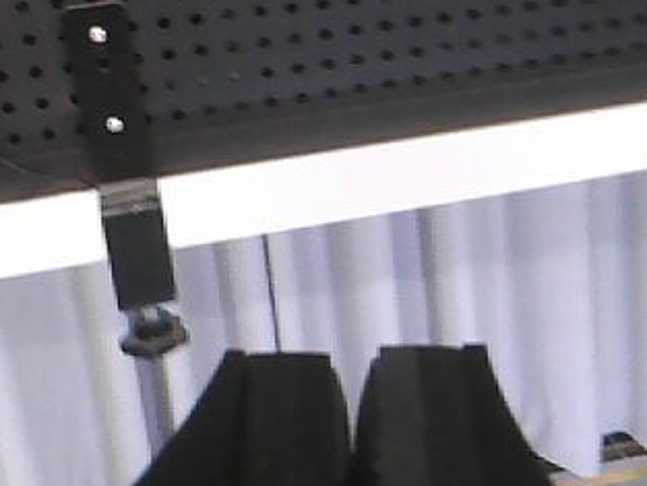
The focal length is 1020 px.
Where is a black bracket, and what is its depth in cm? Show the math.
Pixel: (98, 27)
Edge pixels: (92, 5), (158, 357)
Size in the image = sqrt((158 - 92)**2 + (357 - 5)**2) = 358 px
Real size ~ 18.1 cm
Depth = focal length * real size / size in the image = 1020 * 18.1 / 358 = 51.6 cm
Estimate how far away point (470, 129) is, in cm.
55.2
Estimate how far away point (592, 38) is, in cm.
54.8
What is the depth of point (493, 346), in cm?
141.9
